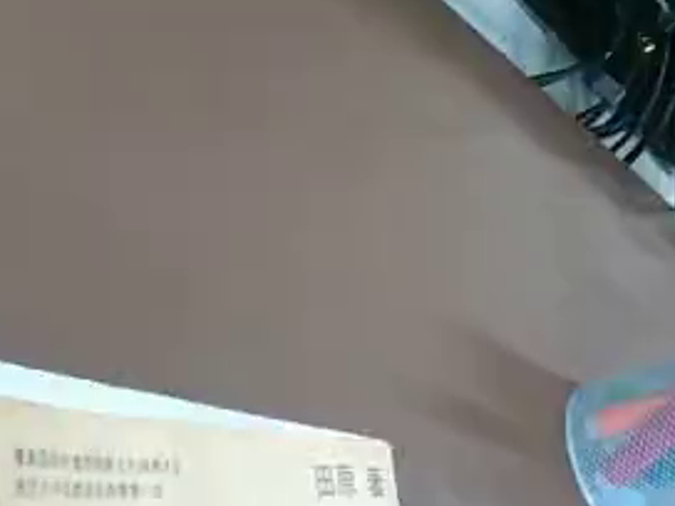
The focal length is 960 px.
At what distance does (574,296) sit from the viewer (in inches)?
22.64

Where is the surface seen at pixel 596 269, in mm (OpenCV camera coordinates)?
(155, 12, 615)

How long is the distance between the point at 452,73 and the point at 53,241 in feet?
1.031

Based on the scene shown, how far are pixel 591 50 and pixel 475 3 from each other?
0.121 metres

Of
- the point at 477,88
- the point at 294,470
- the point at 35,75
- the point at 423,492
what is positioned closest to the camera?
the point at 294,470

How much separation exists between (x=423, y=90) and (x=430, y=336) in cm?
14.1

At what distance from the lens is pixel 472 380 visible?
45.4cm

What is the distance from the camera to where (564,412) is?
0.515m

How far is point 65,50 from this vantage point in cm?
32.4

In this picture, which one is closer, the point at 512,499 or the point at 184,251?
the point at 184,251

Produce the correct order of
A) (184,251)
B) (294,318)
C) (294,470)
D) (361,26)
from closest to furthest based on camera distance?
(294,470)
(184,251)
(294,318)
(361,26)

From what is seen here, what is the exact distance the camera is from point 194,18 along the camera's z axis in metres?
0.387

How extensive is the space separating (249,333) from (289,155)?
91 mm

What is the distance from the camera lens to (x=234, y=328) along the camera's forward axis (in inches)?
13.36

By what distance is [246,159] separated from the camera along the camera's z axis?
38.1cm

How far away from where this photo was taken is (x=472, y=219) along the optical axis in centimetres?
50.9

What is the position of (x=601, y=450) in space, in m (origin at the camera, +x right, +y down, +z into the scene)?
(0.132, 0.101, 0.498)

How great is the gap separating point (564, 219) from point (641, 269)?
0.100m

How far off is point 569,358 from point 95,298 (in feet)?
1.057

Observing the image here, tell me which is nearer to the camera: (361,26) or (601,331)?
(361,26)

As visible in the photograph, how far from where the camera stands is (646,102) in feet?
2.324

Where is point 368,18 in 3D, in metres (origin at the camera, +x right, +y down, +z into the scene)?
(0.013, -0.112, 0.497)
